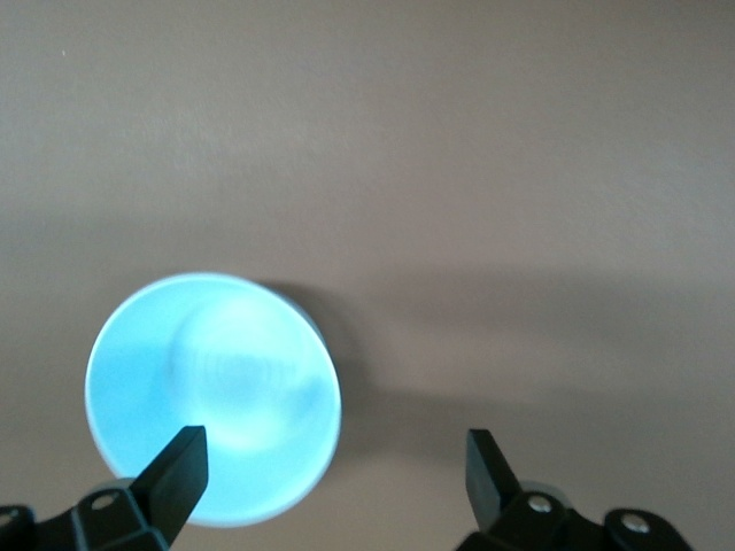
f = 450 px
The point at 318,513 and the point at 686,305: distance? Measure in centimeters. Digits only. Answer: 22.5
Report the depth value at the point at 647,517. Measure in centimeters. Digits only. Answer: 9.6
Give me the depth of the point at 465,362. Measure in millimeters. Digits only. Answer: 233
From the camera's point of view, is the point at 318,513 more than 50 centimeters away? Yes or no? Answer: no
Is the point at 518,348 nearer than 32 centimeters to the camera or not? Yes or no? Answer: yes
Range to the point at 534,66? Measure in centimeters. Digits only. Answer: 21.2
